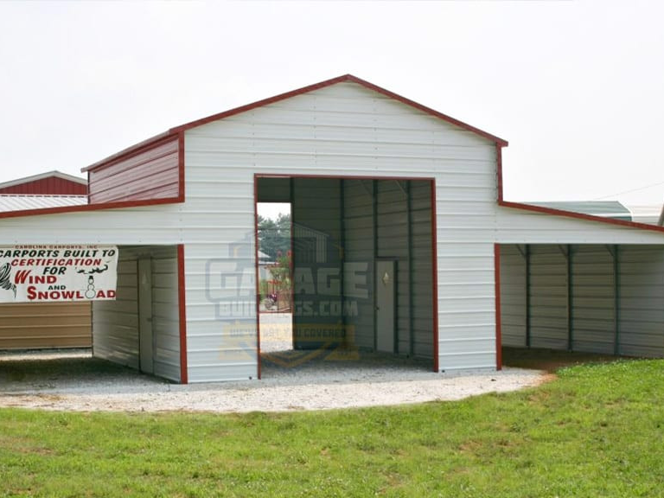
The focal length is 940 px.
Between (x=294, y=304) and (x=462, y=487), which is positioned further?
(x=294, y=304)

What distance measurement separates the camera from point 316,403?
43.2ft

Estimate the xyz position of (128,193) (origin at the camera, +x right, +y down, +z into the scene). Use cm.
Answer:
(-389, -107, 1778)

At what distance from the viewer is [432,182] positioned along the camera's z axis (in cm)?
1669

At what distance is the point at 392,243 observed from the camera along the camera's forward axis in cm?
1989

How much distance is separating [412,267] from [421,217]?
3.73 feet

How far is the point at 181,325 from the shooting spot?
14.9m

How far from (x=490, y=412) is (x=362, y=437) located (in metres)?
2.23

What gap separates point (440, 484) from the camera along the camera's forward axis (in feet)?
28.5

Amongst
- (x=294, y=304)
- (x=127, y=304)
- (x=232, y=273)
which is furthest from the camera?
(x=294, y=304)

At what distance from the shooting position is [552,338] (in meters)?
21.4

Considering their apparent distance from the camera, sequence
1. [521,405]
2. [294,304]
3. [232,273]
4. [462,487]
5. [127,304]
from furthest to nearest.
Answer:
[294,304], [127,304], [232,273], [521,405], [462,487]

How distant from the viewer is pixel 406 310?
19.7 meters

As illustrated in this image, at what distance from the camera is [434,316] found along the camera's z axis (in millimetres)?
16648

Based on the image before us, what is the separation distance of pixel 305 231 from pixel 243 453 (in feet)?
39.6

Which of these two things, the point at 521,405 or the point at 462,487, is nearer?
the point at 462,487

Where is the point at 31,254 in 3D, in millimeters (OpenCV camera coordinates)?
(-4557, 85, 14047)

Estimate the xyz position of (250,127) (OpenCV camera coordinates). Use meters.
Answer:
(-1.35, -2.01, 15.47)

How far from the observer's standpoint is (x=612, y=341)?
775 inches

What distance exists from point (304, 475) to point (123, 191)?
1054 centimetres

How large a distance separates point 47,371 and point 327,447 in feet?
29.8

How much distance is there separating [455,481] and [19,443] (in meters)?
4.62

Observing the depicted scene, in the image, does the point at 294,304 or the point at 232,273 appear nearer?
the point at 232,273
